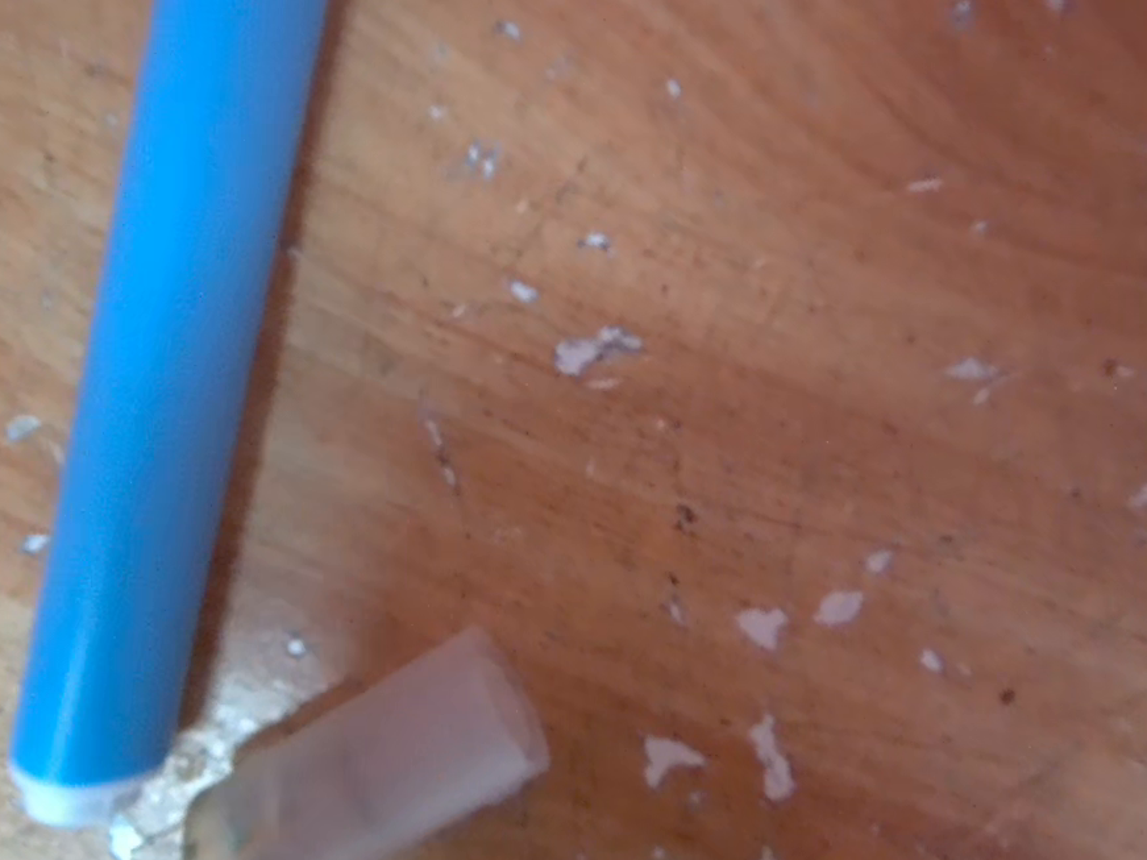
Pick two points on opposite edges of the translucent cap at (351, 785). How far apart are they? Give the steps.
True size ≈ 1.5 cm
Edges: (315, 721), (391, 855)
Apparent size = √((391 − 315)² + (855 − 721)²) = 154 px
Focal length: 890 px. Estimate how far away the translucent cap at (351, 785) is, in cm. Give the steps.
Depth = focal length × true size ÷ apparent size = 890 × 1.5 ÷ 154 = 8.7 cm
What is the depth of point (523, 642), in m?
0.10
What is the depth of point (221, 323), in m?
0.09
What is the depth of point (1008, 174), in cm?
8.8
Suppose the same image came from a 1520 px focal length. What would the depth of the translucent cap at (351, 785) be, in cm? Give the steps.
Depth = focal length × true size ÷ apparent size = 1520 × 1.5 ÷ 154 = 14.8 cm
